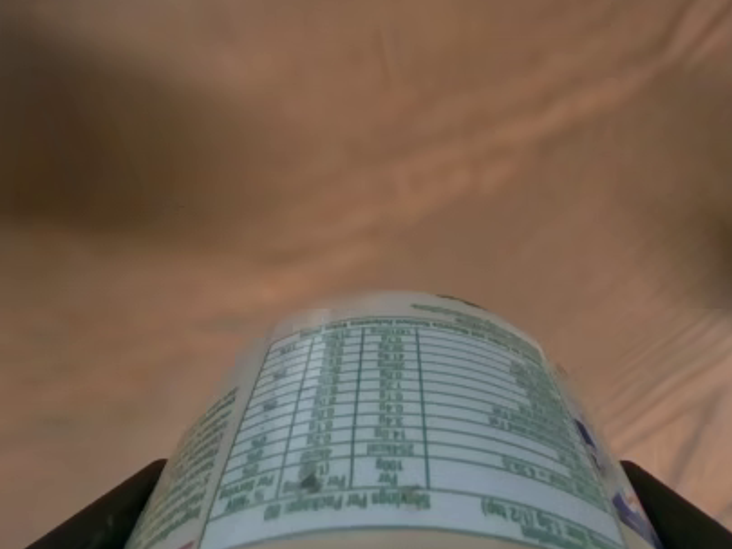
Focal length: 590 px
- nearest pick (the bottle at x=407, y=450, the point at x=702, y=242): the bottle at x=407, y=450
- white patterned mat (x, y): not in view
